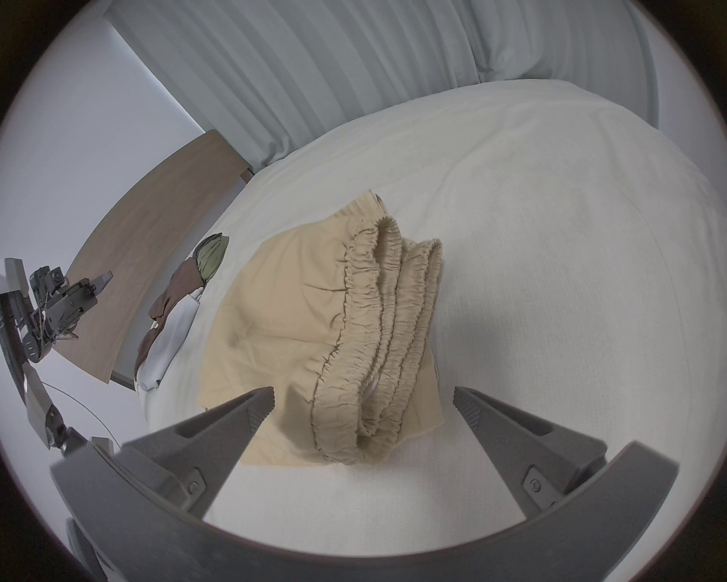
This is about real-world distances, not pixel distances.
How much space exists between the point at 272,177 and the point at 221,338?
2.861 feet

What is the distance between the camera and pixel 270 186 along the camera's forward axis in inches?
25.70

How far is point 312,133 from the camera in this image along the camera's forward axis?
97.6 centimetres

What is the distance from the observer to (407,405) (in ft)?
0.354

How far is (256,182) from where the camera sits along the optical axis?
90.7 centimetres

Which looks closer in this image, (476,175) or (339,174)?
(476,175)

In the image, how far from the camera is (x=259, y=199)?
62.2cm

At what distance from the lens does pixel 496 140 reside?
216 millimetres

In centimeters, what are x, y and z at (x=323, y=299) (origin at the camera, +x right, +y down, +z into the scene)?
(-3.0, 0.6, 15.0)

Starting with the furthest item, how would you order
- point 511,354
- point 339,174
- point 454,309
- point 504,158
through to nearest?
point 339,174 > point 504,158 > point 454,309 > point 511,354

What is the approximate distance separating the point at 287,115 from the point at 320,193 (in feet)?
3.424

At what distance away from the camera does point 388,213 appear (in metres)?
0.218

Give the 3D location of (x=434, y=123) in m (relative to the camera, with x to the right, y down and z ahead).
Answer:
(0.168, -0.392, 0.355)

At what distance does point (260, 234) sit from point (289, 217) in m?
0.088

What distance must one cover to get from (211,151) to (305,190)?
113.5 centimetres

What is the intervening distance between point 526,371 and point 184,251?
1.266 metres

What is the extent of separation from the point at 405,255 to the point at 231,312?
0.188 meters

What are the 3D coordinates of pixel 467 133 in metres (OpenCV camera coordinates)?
(0.186, -0.278, 0.263)

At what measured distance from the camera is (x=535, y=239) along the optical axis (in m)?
0.119

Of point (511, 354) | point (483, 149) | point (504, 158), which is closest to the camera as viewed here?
point (511, 354)

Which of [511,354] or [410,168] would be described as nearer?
[511,354]

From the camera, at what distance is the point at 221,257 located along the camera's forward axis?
1.541 ft
